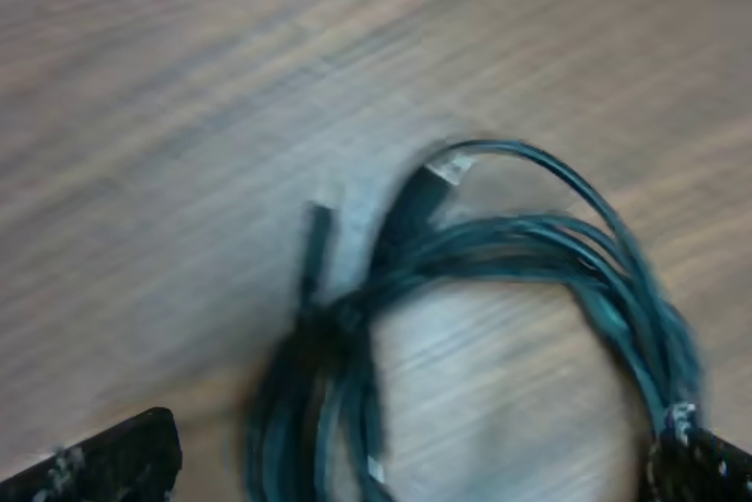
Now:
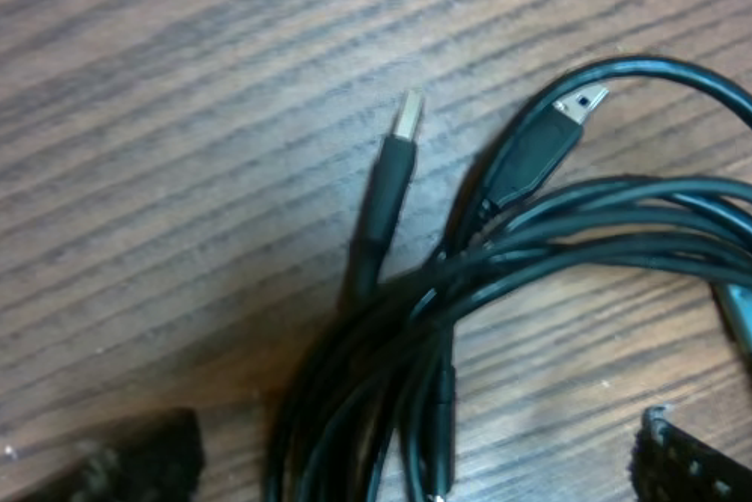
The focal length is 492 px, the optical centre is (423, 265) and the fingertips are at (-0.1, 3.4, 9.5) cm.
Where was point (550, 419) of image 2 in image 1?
[459, 403]
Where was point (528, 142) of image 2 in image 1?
[417, 198]
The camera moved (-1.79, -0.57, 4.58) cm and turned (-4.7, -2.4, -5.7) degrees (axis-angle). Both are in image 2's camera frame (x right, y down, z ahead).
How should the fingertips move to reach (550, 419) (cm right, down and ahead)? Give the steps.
Same point in image 1: (459, 403)
Lens distortion: small
Without the rotation = (459, 403) rotated by (4.7, 2.4, 5.7) degrees = (467, 365)
Shift in x = 467 − 550 = -83 px
Pixels from centre = 467 − 423 = 44 px
Depth = (focal length × move right − pixels from centre × move ahead) / shift = (492 × (-1.79) − 44 × 4.58) / (-83) = (-880.68 − 201.52) / (-83) = -1082.2 / (-83) = 13.0 cm
Right of the camera = (x − centre x) × depth / focal length = (550 − 423) × 13.0 / 492 = 3.4 cm
Down from the camera = (y − centre y) × depth / focal length = (419 − 265) × 13.0 / 492 = 4.1 cm
From the fingertips = (right, down, depth) − fingertips = (3.4, 4.1, 13.0) − (-0.1, 3.4, 9.5) = (3.5, 0.7, 3.5) cm
If I closed now, would that point be between the fingertips? no
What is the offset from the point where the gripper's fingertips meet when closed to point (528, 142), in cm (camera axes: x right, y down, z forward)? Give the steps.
Same point in image 1: (417, 198)
Lens distortion: small
Without the rotation = (417, 198) rotated by (4.7, 2.4, 5.7) degrees = (446, 157)
Shift in x = 446 − 528 = -82 px
Pixels from centre = 446 − 423 = 23 px
Depth = (focal length × move right − pixels from centre × move ahead) / shift = (492 × (-1.79) − 23 × 4.58) / (-82) = (-880.68 − 105.34) / (-82) = -986.02 / (-82) = 12.0 cm
Right of the camera = (x − centre x) × depth / focal length = (528 − 423) × 12.0 / 492 = 2.6 cm
Down from the camera = (y − centre y) × depth / focal length = (142 − 265) × 12.0 / 492 = -3.0 cm
From the fingertips = (right, down, depth) − fingertips = (2.6, -3.0, 12.0) − (-0.1, 3.4, 9.5) = (2.7, -6.4, 2.5) cm
If I closed now, would that point be between the fingertips? no
